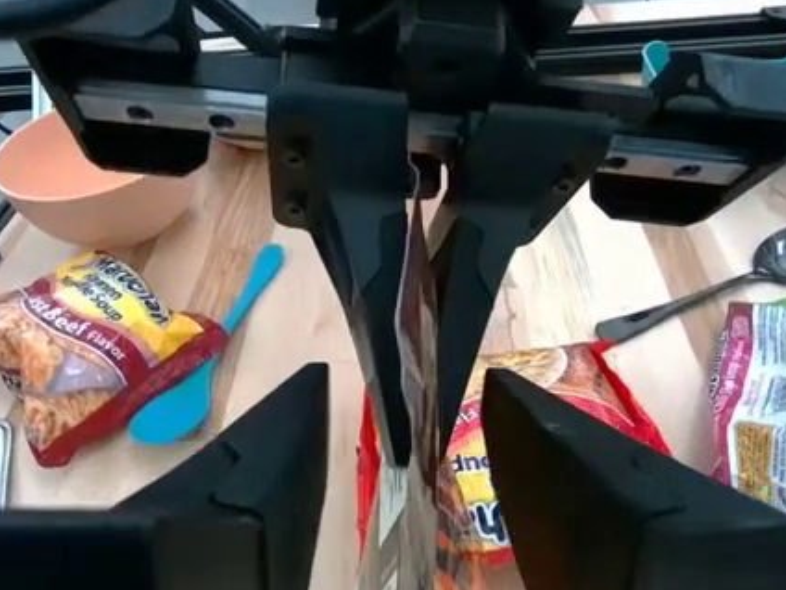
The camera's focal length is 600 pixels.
Operator: how much further does the gripper need to advance to be level with the packet @ x=78, y=334
Give it in cm. Digits only.
Robot: 20.1
Operator: Test item: indicate whether the packet @ x=78, y=334 is located left or right of the gripper.
Robot: left
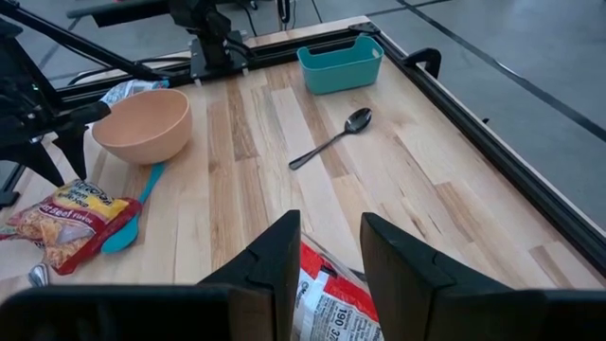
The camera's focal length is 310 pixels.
Operator: how much further does the gripper need to advance to be level with the red ramen packet @ x=74, y=219
Give it in cm. Digits only.
Robot: 23.9
Operator: Test item: indicate whether the red ramen packet @ x=74, y=219 is located left or right of the gripper.
Robot: left
